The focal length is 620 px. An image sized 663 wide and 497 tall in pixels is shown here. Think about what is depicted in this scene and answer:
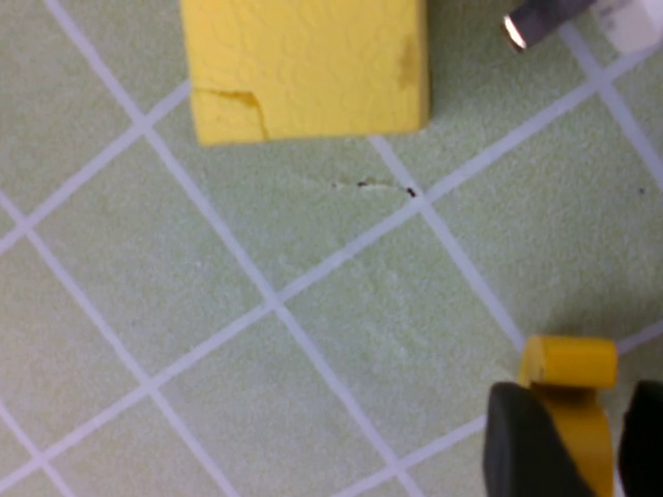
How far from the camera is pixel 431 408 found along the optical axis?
137mm

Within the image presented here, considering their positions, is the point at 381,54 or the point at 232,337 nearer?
the point at 381,54

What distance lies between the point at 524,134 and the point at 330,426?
0.076 m

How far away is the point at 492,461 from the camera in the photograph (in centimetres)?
10.3

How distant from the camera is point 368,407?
0.459 feet

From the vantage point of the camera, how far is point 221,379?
14.6 centimetres

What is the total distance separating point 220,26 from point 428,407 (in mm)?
89

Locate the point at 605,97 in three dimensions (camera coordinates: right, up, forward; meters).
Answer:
(0.052, 0.029, 0.116)

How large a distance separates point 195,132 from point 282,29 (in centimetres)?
4.8

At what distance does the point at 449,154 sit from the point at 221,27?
0.052m

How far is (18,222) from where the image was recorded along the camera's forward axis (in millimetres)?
147

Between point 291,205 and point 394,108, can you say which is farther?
point 291,205

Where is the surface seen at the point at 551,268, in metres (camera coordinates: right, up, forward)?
(0.045, -0.002, 0.125)

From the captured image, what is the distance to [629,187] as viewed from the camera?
4.66 inches

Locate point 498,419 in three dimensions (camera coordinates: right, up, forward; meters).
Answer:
(0.028, -0.026, 0.099)

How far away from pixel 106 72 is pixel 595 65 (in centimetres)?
9.7

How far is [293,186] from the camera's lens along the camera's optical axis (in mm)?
131

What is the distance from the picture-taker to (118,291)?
14.6 centimetres

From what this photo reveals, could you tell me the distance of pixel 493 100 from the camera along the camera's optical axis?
0.120 m

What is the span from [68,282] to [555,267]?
4.26 inches
